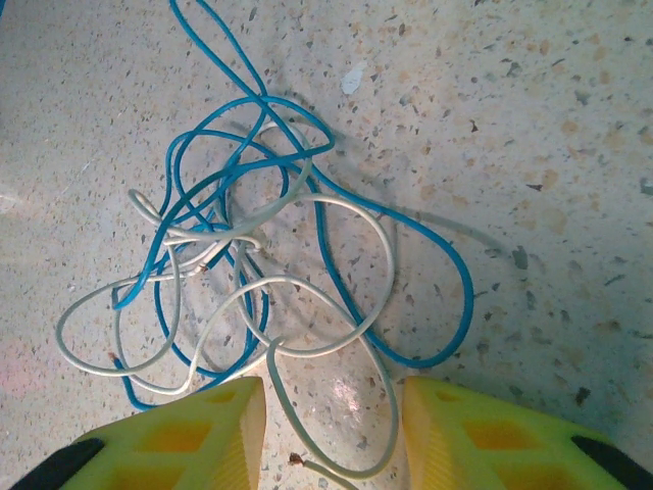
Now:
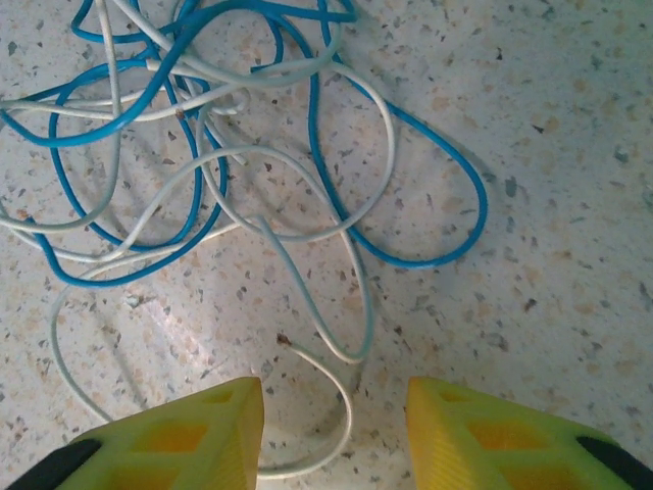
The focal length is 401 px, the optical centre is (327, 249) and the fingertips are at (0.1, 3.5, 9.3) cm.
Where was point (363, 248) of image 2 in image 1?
[383, 351]
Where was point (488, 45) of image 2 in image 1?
[460, 122]
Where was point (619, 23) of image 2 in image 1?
[598, 48]
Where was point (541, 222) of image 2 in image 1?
[567, 290]
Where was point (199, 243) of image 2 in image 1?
[257, 365]
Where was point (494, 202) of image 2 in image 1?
[506, 279]
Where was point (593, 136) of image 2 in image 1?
[604, 176]
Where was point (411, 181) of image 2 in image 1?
[416, 274]
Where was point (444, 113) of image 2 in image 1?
[433, 200]
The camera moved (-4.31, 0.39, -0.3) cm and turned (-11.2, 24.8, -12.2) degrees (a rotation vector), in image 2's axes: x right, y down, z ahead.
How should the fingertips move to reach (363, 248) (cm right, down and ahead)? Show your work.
Match in image 1: (383, 351)
Lens distortion: small
Corrected for the turn = (383, 351) rotated by (11.2, -24.8, 12.2) degrees = (192, 263)
Parallax in x = 192 - 363 = -171 px
Pixels from centre = 192 - 327 = -135 px
Depth = (focal length · move right - pixels from centre · move ahead) / parallax = (401 · (-4.31) - (-135) · (-0.3)) / (-171) = (-1728.31 - 40.5) / (-171) = -1768.81 / (-171) = 10.3 cm
Right of the camera = (x - centre x) · depth / focal length = (363 - 327) · 10.3 / 401 = 0.9 cm
Down from the camera = (y - centre y) · depth / focal length = (248 - 249) · 10.3 / 401 = 0.0 cm
Offset = (right, down, depth) - fingertips = (0.9, 0.0, 10.3) - (0.1, 3.5, 9.3) = (0.8, -3.5, 1.0) cm
Would closing now pinch that exact spot? no
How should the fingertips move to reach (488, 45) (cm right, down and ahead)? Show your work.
Match in image 1: (460, 122)
Lens distortion: small
Corrected for the turn = (460, 122) rotated by (11.2, -24.8, 12.2) degrees = (318, 54)
Parallax in x = 318 - 488 = -170 px
Pixels from centre = 318 - 327 = -9 px
Depth = (focal length · move right - pixels from centre · move ahead) / parallax = (401 · (-4.31) - (-9) · (-0.3)) / (-170) = (-1728.31 - 2.7) / (-170) = -1731.01 / (-170) = 10.2 cm
Right of the camera = (x - centre x) · depth / focal length = (488 - 327) · 10.2 / 401 = 4.1 cm
Down from the camera = (y - centre y) · depth / focal length = (45 - 249) · 10.2 / 401 = -5.2 cm
Offset = (right, down, depth) - fingertips = (4.1, -5.2, 10.2) - (0.1, 3.5, 9.3) = (4.0, -8.7, 0.9) cm
Would closing now pinch that exact spot? no
